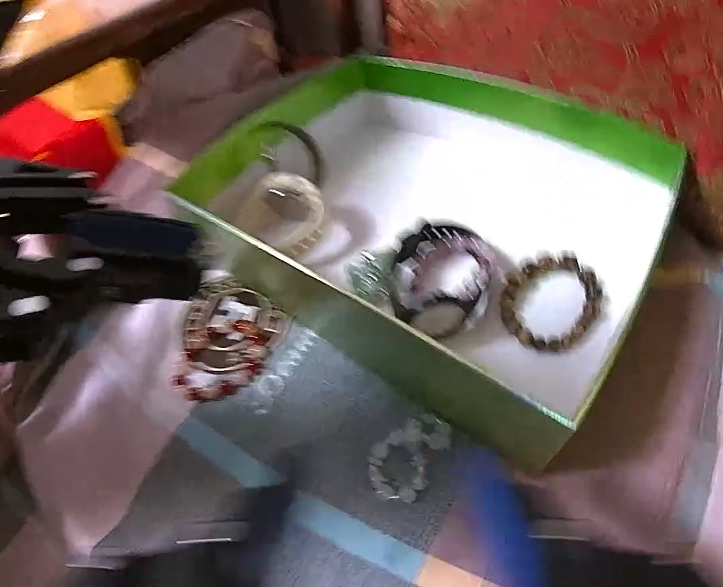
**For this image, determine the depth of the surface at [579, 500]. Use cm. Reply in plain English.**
I'd say 14.8 cm.

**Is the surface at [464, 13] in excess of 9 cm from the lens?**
yes

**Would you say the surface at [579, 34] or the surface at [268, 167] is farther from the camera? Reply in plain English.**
The surface at [268, 167] is farther.

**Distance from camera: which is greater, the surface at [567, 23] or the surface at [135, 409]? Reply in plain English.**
Looks like the surface at [135, 409].

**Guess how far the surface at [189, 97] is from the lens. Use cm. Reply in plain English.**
Close to 28.3 cm.

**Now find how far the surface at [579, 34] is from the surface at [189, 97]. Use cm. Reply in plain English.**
The distance is about 27.8 cm.

